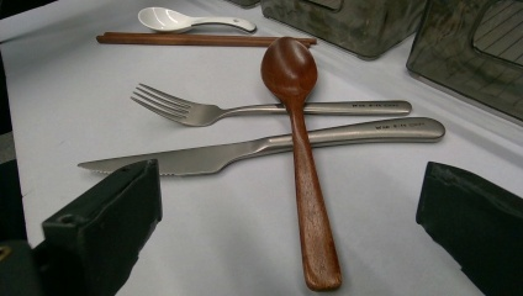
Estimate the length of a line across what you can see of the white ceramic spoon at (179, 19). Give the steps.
Physical size ≈ 12.1 cm
Edge pixels: (138, 19), (246, 19)
Size in pixels = 246 - 138 = 108 px
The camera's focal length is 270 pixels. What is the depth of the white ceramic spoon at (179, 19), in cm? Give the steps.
Depth = focal length · physical size / size in pixels = 270 · 12.1 / 108 = 30.2 cm
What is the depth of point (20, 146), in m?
0.212
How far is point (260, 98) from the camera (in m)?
0.205
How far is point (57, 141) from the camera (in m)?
0.209
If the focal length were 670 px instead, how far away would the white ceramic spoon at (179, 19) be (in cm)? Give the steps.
Depth = focal length · physical size / size in pixels = 670 · 12.1 / 108 = 75.1 cm
